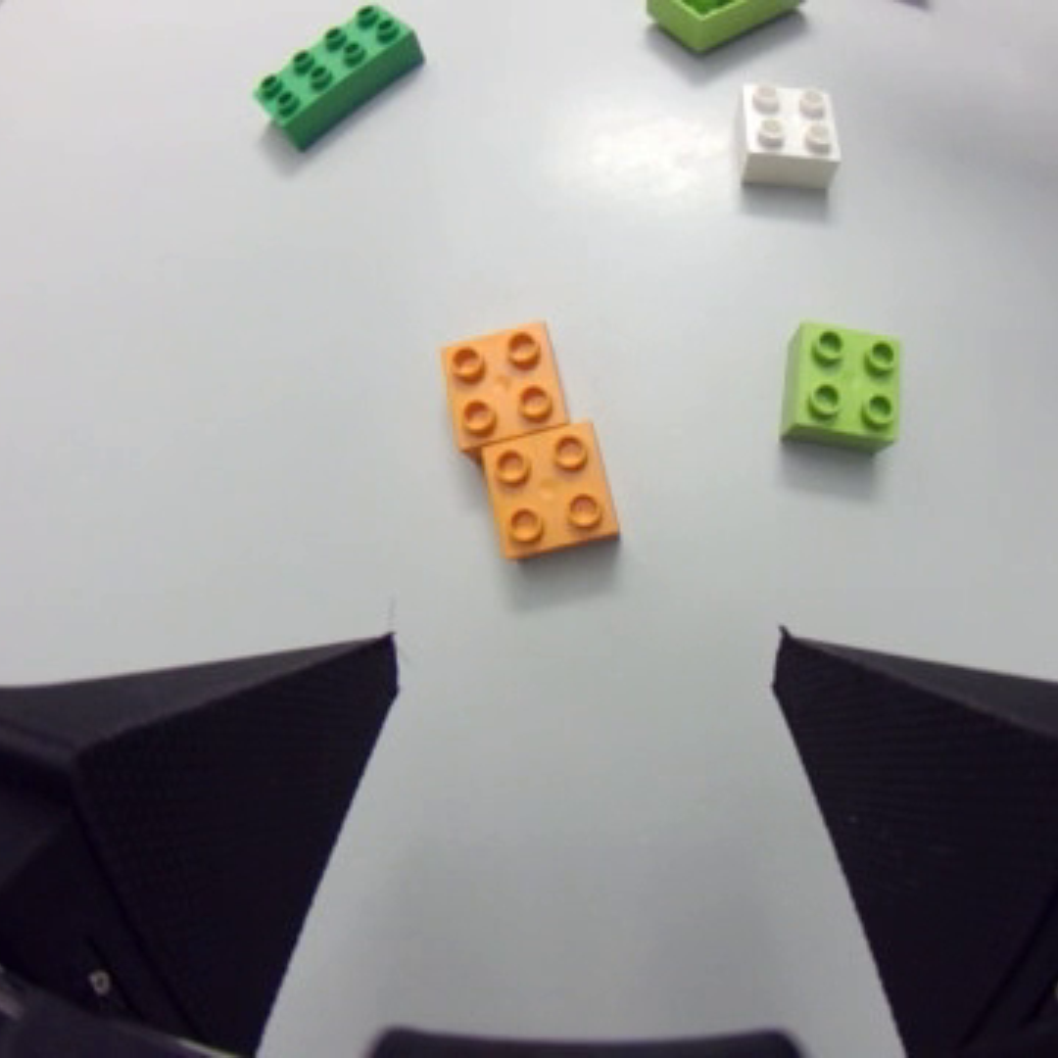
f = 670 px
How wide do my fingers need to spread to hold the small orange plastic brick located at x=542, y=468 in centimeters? Approx. 3.0 cm.
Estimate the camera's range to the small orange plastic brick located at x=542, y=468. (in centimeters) Approx. 17.8 cm.
